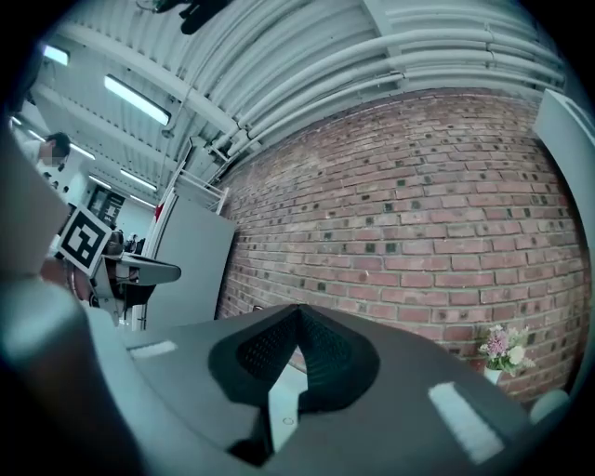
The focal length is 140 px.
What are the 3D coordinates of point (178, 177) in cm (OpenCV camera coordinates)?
(-124.3, -59.1, 109.2)

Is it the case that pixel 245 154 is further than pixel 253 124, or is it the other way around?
pixel 245 154

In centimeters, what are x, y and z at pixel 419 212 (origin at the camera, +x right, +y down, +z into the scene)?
(45.9, -8.8, 44.1)

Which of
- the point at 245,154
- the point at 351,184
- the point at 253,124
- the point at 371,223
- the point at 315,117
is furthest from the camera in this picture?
the point at 245,154

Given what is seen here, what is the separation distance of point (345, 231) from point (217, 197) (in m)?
1.54

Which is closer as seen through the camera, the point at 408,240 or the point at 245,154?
the point at 408,240

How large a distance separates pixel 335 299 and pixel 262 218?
741 millimetres

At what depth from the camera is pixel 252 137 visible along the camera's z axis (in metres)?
1.29

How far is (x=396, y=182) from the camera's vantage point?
0.53 m

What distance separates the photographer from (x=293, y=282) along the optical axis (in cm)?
67.3

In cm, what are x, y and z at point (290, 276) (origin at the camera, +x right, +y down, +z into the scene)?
(-5.1, 21.0, 69.4)

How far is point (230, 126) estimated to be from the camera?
1.40m

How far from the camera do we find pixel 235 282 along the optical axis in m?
0.95

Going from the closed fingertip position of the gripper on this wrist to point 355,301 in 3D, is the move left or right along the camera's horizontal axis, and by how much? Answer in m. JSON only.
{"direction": "right", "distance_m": 0.215}

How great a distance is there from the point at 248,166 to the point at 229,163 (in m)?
0.45

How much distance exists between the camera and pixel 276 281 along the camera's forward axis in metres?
0.74

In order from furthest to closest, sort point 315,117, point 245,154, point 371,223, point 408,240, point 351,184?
point 245,154 → point 315,117 → point 351,184 → point 371,223 → point 408,240

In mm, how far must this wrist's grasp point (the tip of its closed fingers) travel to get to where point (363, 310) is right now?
478

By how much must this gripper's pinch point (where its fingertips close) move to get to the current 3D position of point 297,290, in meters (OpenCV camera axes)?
(-0.006, 0.211, 0.536)

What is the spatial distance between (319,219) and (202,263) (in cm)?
82.2

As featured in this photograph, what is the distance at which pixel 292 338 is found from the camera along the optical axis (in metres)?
0.10

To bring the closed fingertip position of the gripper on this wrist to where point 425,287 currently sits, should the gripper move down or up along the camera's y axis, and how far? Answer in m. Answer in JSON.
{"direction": "down", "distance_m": 0.122}

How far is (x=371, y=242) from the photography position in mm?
524

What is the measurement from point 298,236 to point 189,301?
2.763ft

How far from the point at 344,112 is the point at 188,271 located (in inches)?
65.01

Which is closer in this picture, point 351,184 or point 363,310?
point 363,310

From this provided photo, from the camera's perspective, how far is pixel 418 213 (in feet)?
1.45
